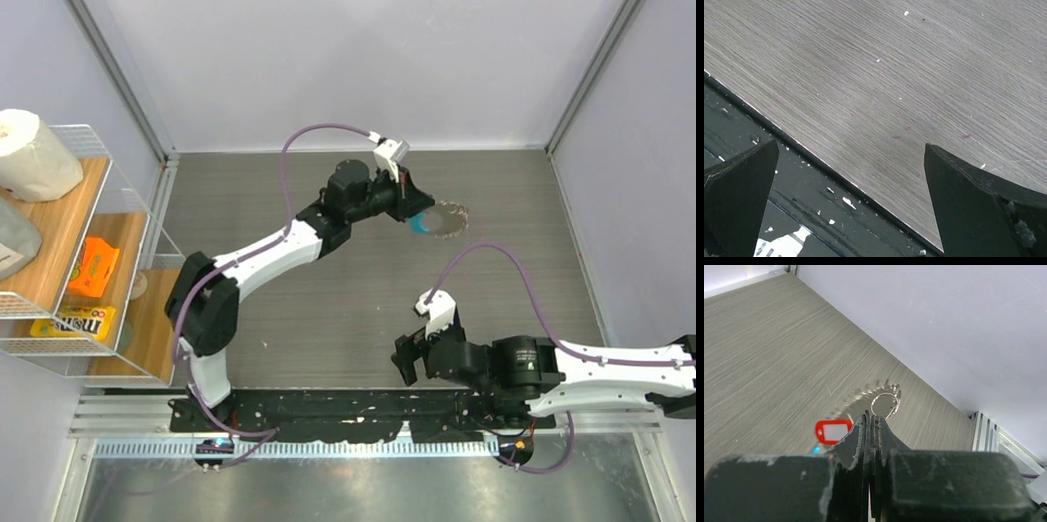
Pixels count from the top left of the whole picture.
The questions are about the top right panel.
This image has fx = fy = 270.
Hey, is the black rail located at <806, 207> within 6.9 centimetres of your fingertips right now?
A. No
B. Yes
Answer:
A.
